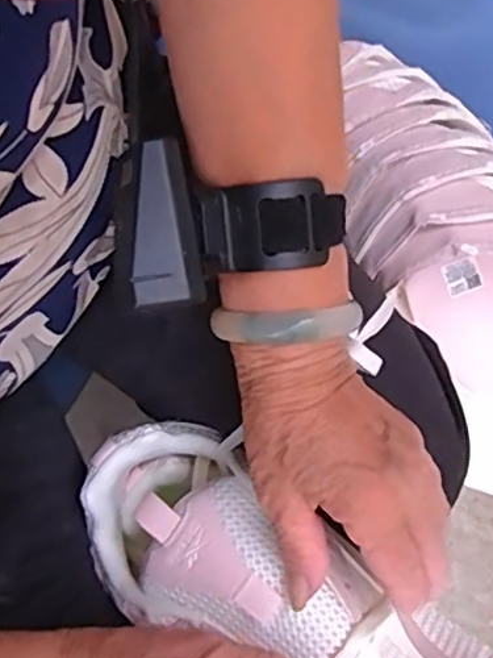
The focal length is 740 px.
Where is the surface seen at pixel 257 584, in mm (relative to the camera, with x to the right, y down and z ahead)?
(5, 118, 346)

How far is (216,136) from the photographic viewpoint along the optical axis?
0.298m

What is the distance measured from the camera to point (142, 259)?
293 mm

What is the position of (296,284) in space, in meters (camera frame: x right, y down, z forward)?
(0.021, -0.019, 0.304)

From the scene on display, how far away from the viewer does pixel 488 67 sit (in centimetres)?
80.0

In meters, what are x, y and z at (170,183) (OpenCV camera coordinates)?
(-0.031, -0.059, 0.299)

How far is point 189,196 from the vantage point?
0.304m

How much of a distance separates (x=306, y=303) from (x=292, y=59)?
9.7 cm

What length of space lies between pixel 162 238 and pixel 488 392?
0.334 meters

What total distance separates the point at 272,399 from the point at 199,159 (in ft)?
0.342

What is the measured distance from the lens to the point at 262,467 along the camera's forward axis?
1.045 feet

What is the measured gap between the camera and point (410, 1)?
0.817 meters

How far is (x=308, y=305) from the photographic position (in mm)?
309

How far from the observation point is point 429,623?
38.1cm

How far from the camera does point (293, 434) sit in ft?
1.012
